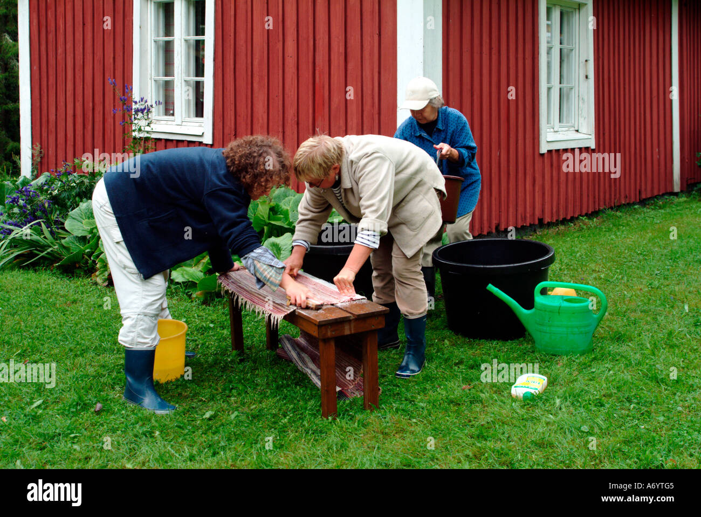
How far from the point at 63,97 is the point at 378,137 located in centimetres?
772

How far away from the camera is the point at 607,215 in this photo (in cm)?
941

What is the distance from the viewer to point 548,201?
8.37 meters

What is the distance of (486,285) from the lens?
4.39m

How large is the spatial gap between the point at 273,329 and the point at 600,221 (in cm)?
624

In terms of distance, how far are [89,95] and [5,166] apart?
19.1ft

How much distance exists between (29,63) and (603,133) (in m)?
8.49

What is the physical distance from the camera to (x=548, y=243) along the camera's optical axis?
7.63 meters

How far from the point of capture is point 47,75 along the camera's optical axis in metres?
9.83

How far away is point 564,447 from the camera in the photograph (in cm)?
291

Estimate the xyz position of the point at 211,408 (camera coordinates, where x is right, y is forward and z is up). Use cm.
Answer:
(-73, 348, -79)

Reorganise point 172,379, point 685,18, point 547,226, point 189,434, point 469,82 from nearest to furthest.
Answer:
point 189,434 → point 172,379 → point 469,82 → point 547,226 → point 685,18

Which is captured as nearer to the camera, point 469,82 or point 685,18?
point 469,82

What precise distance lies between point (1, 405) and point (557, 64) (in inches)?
291

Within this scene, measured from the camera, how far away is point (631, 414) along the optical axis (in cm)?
320

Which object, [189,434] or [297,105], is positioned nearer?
[189,434]

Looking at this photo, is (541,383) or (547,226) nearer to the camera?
(541,383)

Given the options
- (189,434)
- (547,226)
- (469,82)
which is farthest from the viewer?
(547,226)

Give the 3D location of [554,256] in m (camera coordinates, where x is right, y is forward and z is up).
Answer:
(1.37, 4.45, 0.01)

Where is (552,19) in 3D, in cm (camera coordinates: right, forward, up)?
(255, 834, 302)

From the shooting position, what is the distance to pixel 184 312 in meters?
5.23

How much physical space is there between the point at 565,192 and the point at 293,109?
3.83 m

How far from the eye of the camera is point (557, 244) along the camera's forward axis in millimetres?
7520
